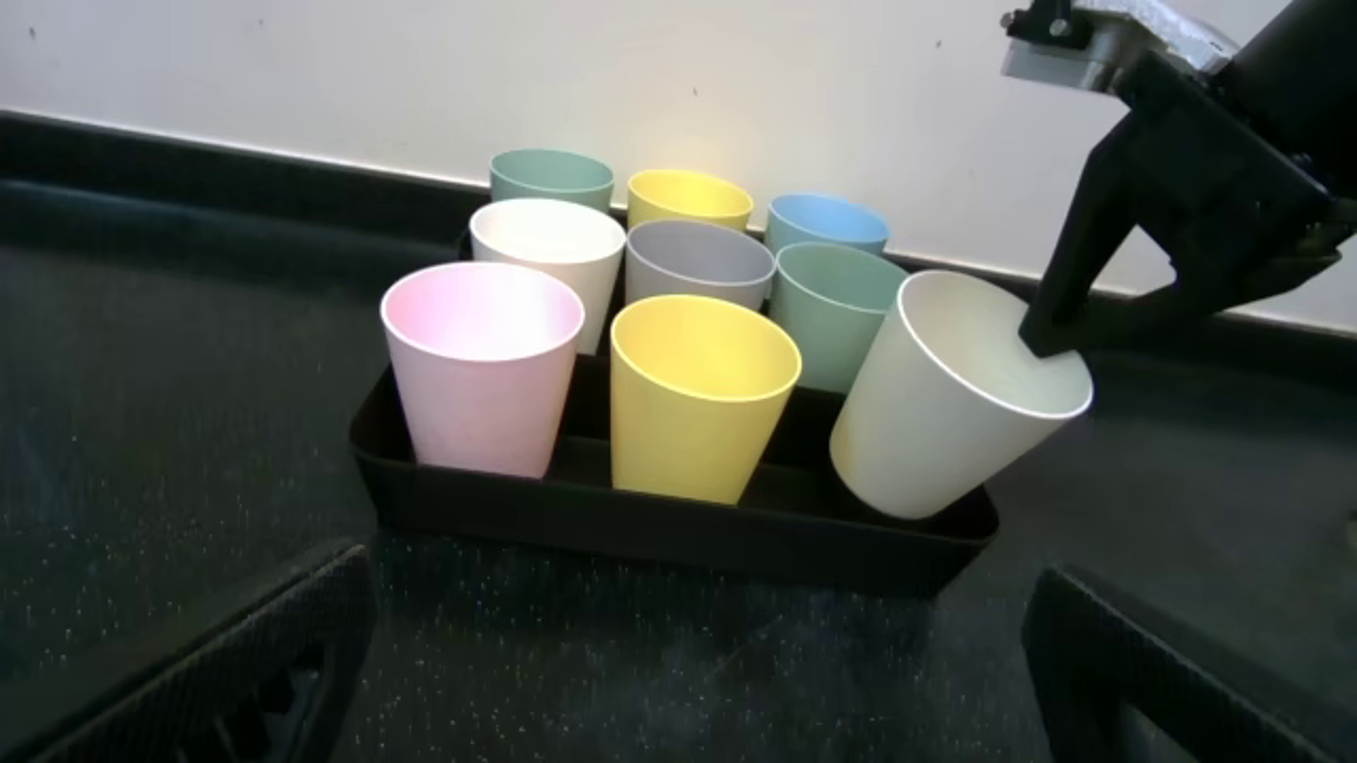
gripper aperture needed for the cups (cm)? Digits only.
6.9
Work out how far the cups located at (705, 399) is from the worktop located at (172, 318). (Unit: cm) Digits only.
32.9
Which is nearest the camera out of the worktop and the speckled black counter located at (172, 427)?
speckled black counter
